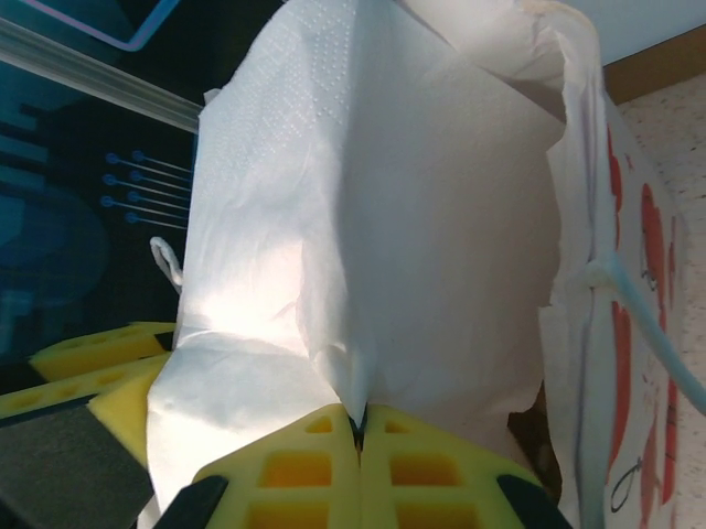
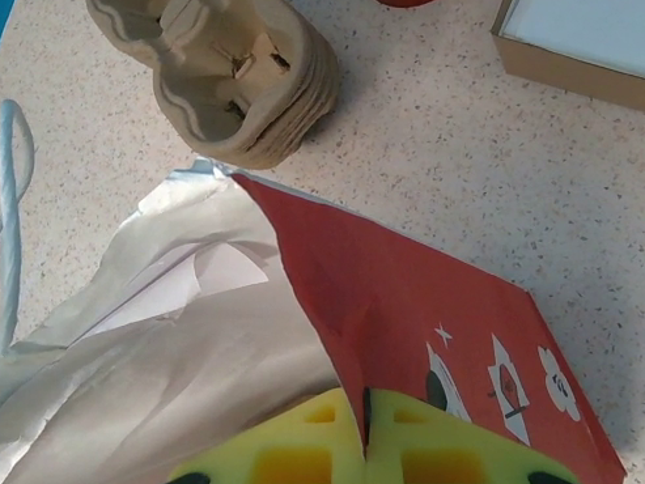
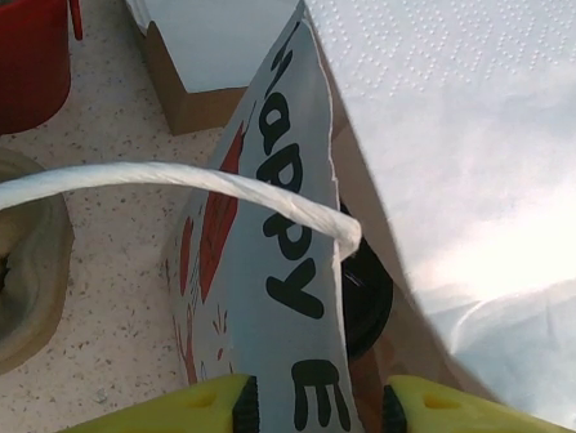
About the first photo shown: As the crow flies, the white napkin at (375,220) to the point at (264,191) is 3 centimeters.
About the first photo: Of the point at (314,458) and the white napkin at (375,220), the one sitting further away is the white napkin at (375,220).
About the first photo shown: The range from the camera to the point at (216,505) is 6 centimeters.
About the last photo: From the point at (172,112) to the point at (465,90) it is 29 centimeters.
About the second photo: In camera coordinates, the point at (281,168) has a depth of 40 centimeters.
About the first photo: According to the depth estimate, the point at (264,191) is 11 centimeters from the camera.
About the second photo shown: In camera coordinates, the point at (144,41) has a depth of 36 centimeters.
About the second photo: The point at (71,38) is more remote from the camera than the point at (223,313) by 43 centimeters.
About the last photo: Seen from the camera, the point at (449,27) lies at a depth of 10 centimeters.
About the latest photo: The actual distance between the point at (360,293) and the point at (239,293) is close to 11 centimeters.
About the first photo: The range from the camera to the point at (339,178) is 9 centimeters.
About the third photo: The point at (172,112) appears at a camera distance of 36 centimeters.
